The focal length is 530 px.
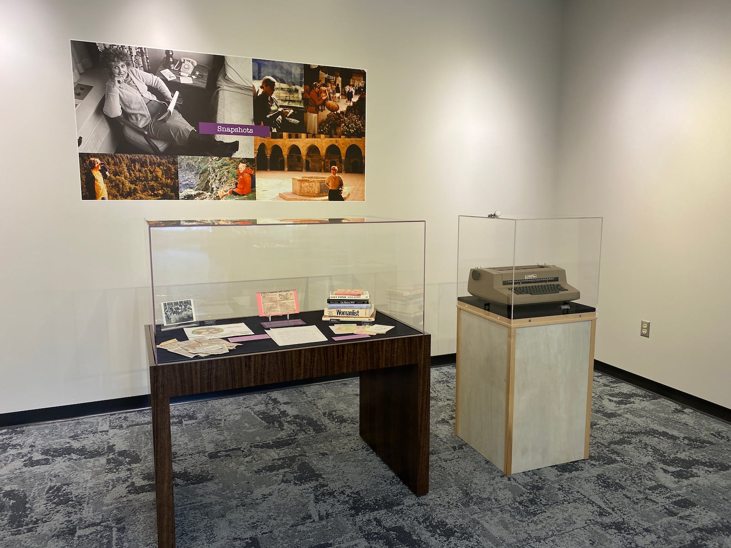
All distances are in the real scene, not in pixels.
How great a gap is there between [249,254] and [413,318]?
812 mm

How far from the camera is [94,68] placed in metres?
3.12

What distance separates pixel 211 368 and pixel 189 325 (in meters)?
0.37

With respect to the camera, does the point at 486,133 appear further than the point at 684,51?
Yes

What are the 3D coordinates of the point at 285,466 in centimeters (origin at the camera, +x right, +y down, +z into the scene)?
(-41, 98, 271)

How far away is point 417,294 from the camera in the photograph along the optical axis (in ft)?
8.32

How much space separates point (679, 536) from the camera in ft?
6.98

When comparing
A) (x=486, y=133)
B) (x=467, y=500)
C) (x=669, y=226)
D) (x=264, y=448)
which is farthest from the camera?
(x=486, y=133)

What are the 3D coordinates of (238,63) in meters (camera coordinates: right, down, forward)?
(-0.83, -1.37, 3.44)

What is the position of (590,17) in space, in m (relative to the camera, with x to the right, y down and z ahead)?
(1.76, -2.01, 4.14)

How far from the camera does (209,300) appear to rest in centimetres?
238

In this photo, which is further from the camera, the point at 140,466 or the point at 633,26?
the point at 633,26

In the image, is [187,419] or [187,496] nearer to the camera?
[187,496]

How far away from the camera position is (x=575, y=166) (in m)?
4.41

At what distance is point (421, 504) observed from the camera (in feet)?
7.74

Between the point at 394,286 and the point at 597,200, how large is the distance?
7.85 feet

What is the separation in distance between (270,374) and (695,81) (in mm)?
3218

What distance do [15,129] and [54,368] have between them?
143cm

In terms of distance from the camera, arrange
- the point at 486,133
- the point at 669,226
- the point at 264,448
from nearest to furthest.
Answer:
1. the point at 264,448
2. the point at 669,226
3. the point at 486,133

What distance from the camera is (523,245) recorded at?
2518 millimetres

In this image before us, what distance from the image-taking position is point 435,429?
10.3 feet

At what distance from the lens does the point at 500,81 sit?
4.28 m

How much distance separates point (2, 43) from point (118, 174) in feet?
2.92
